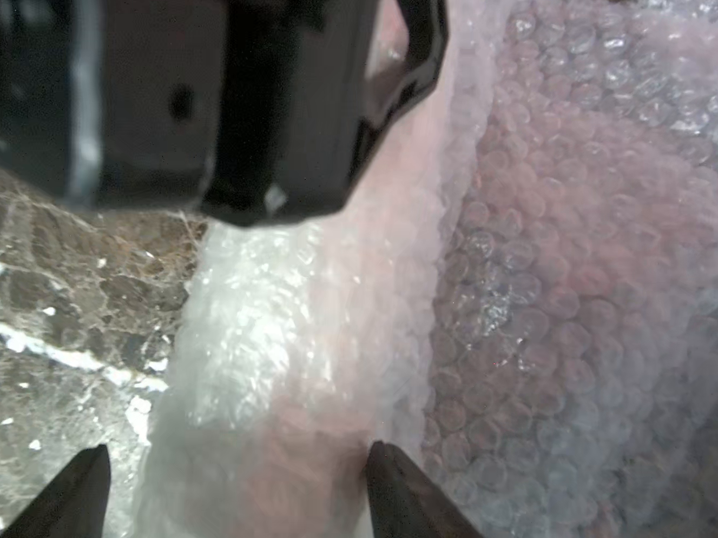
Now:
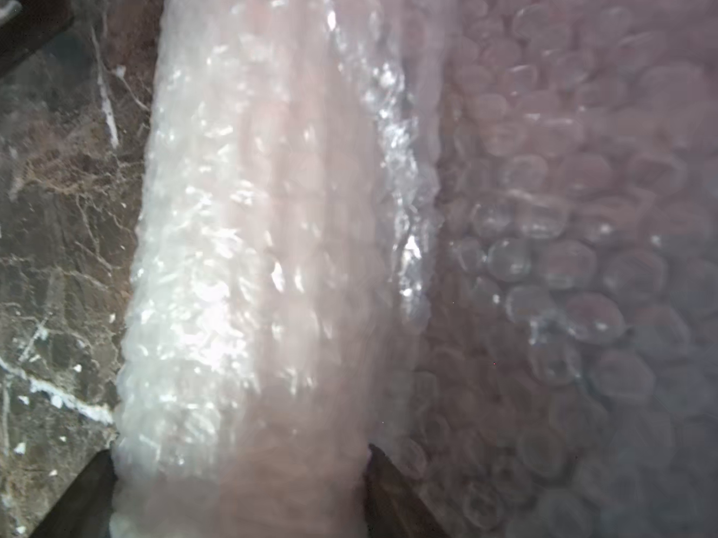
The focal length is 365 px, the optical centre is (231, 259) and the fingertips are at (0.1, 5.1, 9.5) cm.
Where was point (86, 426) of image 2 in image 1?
[60, 372]
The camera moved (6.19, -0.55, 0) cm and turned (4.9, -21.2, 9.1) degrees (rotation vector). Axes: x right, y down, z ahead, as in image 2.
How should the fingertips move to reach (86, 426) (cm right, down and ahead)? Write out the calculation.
Match in image 1: (60, 372)
Lens distortion: small
Without the rotation = (60, 372) rotated by (-4.9, 21.2, -9.1) degrees = (224, 410)
Shift in x = 224 − 86 = 138 px
Pixels from centre = 224 − 231 = -7 px
Depth = (focal length × move right − pixels from centre × move ahead) ÷ shift = (365 × 6.19 − (-7) × 0) ÷ 138 = (2259.35 − 0) ÷ 138 = 2259.35 ÷ 138 = 16.4 cm
Right of the camera ≈ -6.5 cm
Down from the camera ≈ 7.0 cm
Offset = (right, down, depth) − fingertips = (-6.5, 7.0, 16.4) − (0.1, 5.1, 9.5) = (-6.6, 1.9, 6.9) cm
Between the fingers? no
